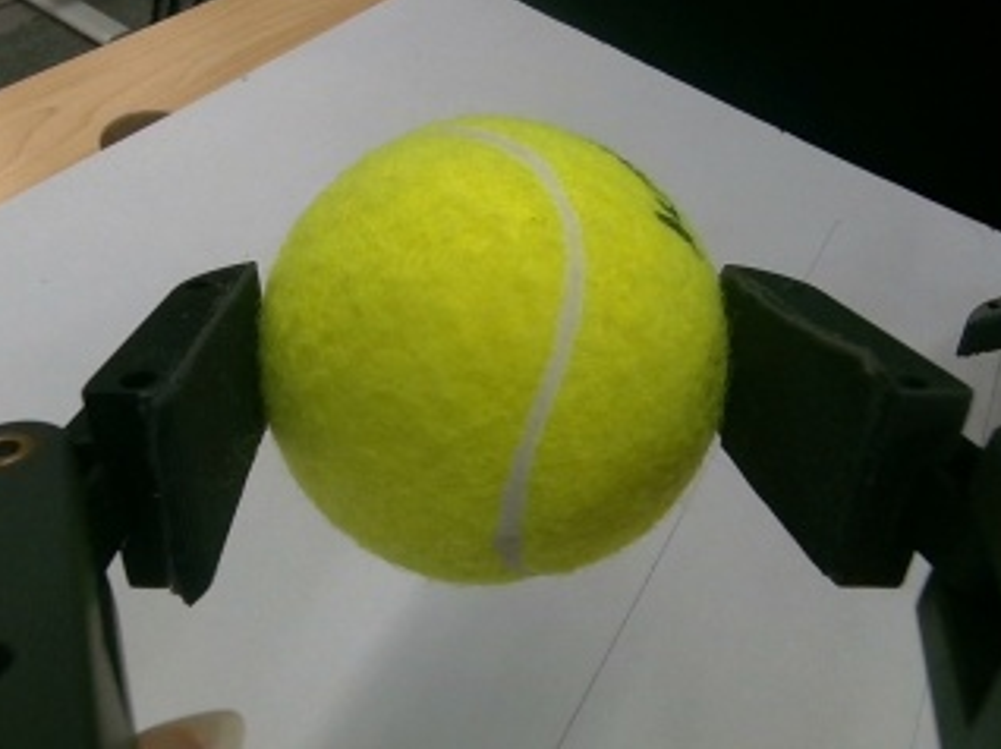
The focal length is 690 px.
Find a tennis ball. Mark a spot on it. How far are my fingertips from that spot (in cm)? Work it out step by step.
Where the fingertips would meet: pixel (473, 341), depth ≈ 10.8 cm
Tennis ball: pixel (492, 350), depth ≈ 6.6 cm
Forward = object depth - fingertip depth = 6.6 - 10.8 = -4.2 cm
Right of the fingertips ≈ 0.0 cm
Down from the fingertips ≈ 0.3 cm
Straight-line distance = √(forward² + right² + down²) = √((-4.2)² + 0.0² + 0.3²) = 4.2 cm
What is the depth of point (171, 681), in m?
0.19
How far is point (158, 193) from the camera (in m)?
0.31
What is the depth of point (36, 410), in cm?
23.7
